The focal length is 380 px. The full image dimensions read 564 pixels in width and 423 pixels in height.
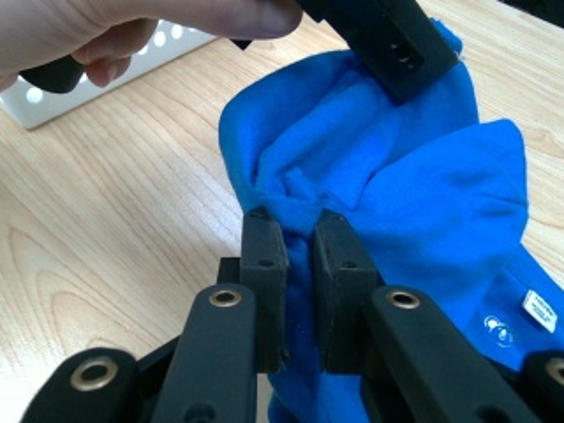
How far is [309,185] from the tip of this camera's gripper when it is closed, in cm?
1.5

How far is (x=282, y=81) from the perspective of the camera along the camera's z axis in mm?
127

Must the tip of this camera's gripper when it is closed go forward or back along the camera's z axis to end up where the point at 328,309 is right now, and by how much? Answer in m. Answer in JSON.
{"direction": "back", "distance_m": 0.036}

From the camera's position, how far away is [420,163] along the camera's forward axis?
0.419ft

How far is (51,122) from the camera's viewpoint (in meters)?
0.230

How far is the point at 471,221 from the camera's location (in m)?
0.116

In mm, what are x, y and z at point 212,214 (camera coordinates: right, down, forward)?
(-38, 1, 205)

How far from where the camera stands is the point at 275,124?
0.123 metres

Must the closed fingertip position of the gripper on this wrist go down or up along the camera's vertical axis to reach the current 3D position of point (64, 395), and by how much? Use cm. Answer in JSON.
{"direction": "down", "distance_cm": 1.8}

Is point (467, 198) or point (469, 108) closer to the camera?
point (467, 198)

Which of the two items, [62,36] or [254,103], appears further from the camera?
[254,103]

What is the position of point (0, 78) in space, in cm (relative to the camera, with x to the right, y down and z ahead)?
(-9.0, -4.3, 11.7)

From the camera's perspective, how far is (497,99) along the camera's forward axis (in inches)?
11.54

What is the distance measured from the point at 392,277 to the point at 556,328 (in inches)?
4.92

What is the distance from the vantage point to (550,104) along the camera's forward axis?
0.297 meters

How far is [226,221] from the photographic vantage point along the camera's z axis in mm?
203

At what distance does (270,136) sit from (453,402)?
0.298ft

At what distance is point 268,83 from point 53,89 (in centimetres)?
7.8

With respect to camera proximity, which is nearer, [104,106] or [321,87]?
[321,87]

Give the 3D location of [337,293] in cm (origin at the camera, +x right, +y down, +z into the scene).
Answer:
(1.1, 1.6, 7.5)

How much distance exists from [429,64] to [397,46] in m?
0.012

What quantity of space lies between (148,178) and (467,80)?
0.533 ft

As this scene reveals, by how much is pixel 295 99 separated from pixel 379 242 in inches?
2.19

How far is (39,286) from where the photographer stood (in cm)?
17.0

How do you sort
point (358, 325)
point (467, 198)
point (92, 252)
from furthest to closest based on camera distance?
point (92, 252), point (467, 198), point (358, 325)

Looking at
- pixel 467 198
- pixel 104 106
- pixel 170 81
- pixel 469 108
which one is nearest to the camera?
pixel 467 198

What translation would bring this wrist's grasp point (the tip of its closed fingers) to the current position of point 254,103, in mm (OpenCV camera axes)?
(-10, -40, 7)
